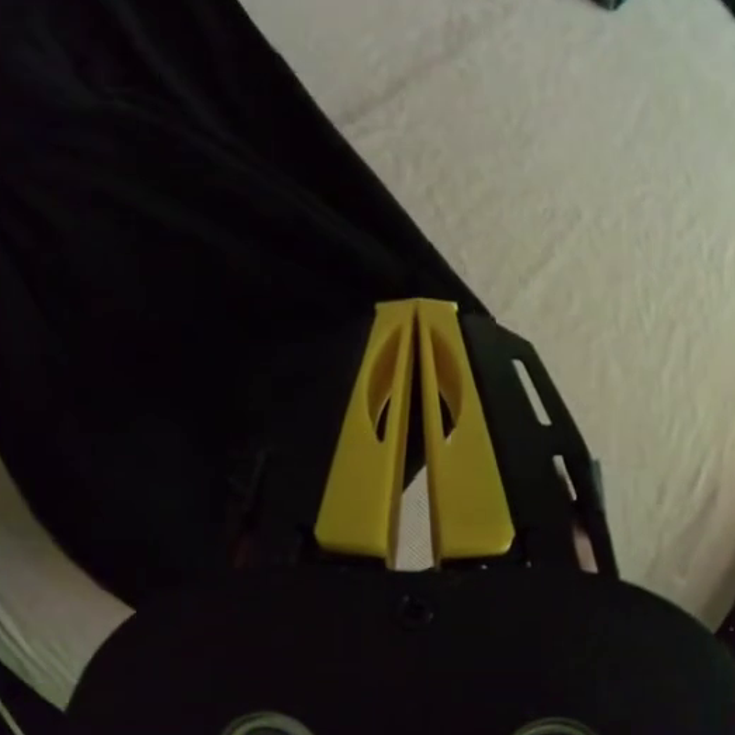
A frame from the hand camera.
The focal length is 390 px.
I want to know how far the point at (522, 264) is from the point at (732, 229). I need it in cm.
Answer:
Approx. 22.2 centimetres.
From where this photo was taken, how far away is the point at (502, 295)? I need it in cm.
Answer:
Approx. 20.2 centimetres.
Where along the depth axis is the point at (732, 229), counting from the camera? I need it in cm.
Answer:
Approx. 22.1 centimetres.
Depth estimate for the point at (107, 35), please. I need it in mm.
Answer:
Approx. 159 millimetres.
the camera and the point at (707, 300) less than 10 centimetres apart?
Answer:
No.
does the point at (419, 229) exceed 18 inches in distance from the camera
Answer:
No.
